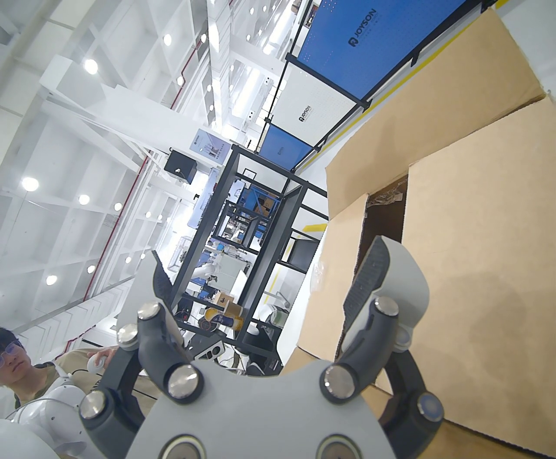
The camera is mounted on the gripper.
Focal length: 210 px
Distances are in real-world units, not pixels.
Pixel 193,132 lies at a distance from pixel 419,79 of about 380 centimetres.
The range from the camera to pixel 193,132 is 342 centimetres.
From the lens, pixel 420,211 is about 20 centimetres away.
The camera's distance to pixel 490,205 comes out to 15 centimetres.
